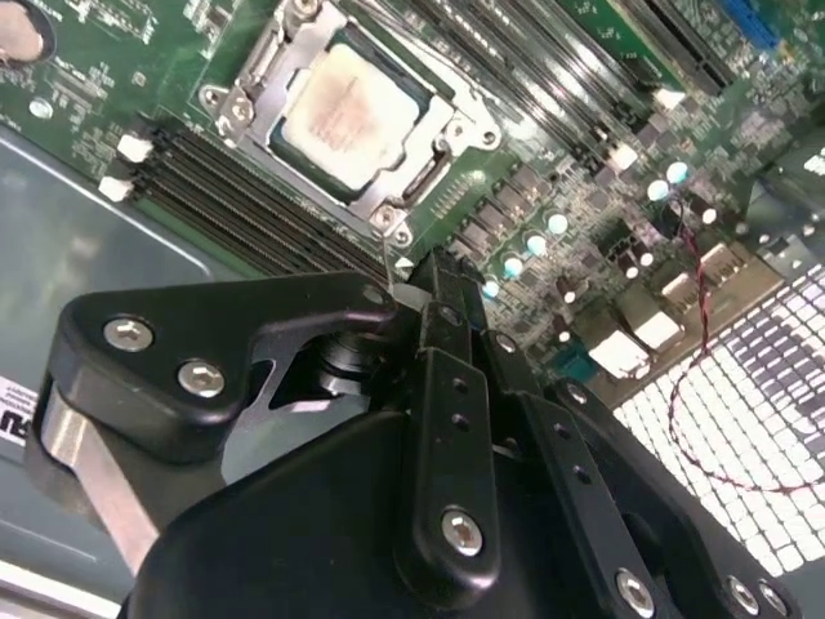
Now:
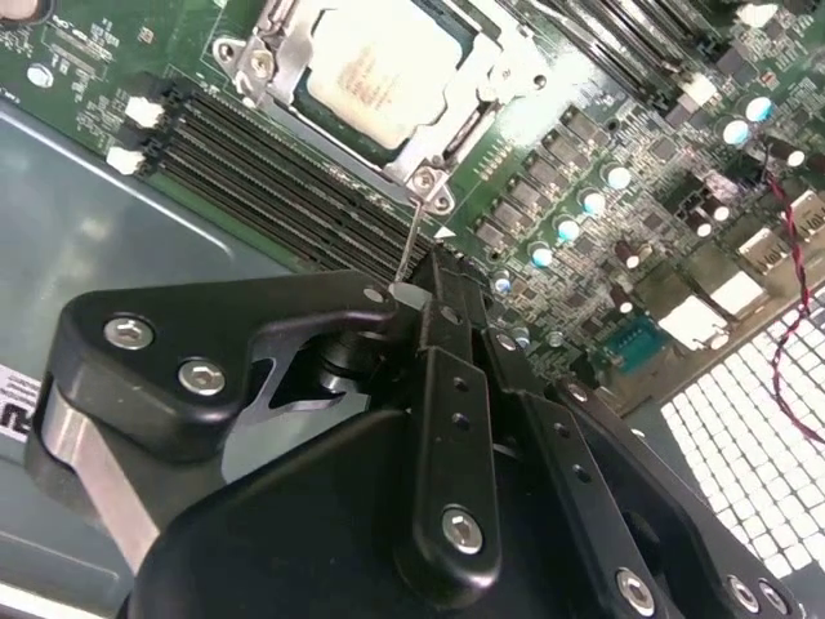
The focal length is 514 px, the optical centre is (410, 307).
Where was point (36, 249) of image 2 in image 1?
[30, 261]
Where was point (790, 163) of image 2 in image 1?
[704, 219]
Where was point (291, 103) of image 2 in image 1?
[268, 145]
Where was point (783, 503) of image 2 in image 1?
hidden
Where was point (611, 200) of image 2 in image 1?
[553, 241]
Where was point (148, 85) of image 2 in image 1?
[140, 126]
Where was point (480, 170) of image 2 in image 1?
[435, 210]
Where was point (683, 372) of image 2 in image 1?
[612, 396]
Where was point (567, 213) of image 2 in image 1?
[514, 250]
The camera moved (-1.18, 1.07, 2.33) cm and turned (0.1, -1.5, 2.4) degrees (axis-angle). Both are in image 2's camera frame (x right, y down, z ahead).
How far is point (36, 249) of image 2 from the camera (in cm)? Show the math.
In image 1: (30, 261)
Lens distortion: small
Without the rotation = (30, 261) rotated by (-0.1, 1.5, -2.4) degrees = (49, 278)
Disparity in y = 278 − 249 = 29 px
Pixels from centre = 278 − 307 = -29 px
Depth = (focal length × move down − pixels from centre × move ahead) ÷ disparity = (514 × 1.07 − (-29) × 2.33) ÷ 29 = (549.98 − (-67.57)) ÷ 29 = 617.55 ÷ 29 = 21.3 cm
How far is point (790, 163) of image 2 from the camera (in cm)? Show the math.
In image 1: (704, 219)
Lens distortion: small
Without the rotation = (704, 219) rotated by (-0.1, 1.5, -2.4) degrees = (718, 206)
Disparity in x = 718 − 790 = -72 px
Pixels from centre = 718 − 410 = 308 px
Depth = (focal length × move right − pixels from centre × move ahead) ÷ disparity = (514 × (-1.18) − 308 × 2.33) ÷ (-72) = (-606.52 − 717.64) ÷ (-72) = -1324.16 ÷ (-72) = 18.4 cm
